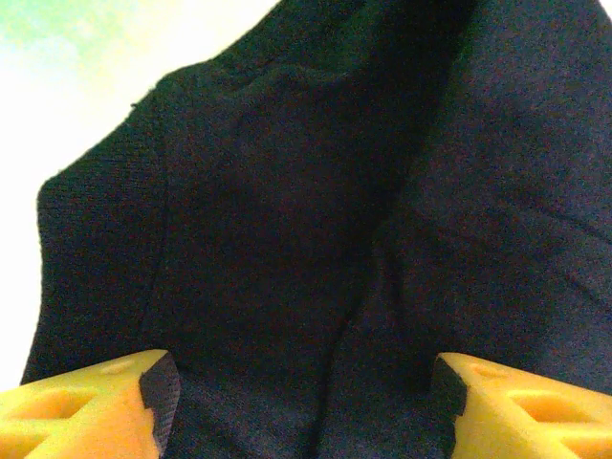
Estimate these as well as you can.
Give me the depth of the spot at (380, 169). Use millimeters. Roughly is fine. 94 mm.
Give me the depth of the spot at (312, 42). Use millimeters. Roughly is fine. 91 mm.
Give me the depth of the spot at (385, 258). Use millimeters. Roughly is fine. 95 mm.
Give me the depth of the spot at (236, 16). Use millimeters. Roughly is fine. 93 mm.
